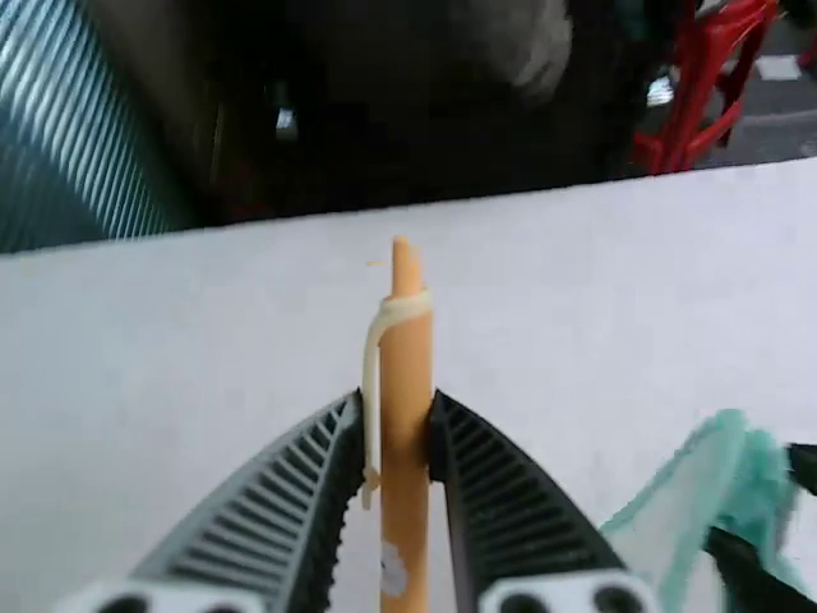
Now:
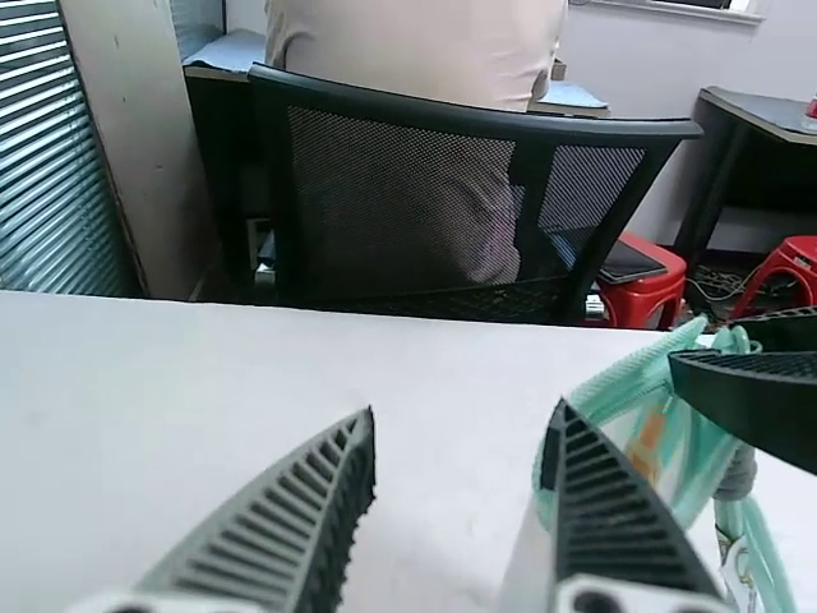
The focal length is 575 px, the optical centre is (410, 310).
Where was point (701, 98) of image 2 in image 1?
out of view
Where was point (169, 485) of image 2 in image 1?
hidden
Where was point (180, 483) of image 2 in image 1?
hidden
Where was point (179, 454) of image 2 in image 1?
hidden
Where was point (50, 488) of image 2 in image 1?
hidden
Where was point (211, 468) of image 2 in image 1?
hidden
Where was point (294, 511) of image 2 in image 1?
on the gripper
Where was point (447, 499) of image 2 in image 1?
hidden
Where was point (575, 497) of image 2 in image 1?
on the gripper
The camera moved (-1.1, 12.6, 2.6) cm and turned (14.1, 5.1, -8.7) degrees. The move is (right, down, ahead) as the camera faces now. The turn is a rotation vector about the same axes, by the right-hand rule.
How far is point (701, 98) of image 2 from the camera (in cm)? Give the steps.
Match in image 1: out of view, so can't triangulate
Estimated depth: about 225.4 cm
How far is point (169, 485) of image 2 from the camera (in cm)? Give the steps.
Match in image 1: hidden, so can't triangulate
Estimated depth: about 33.6 cm
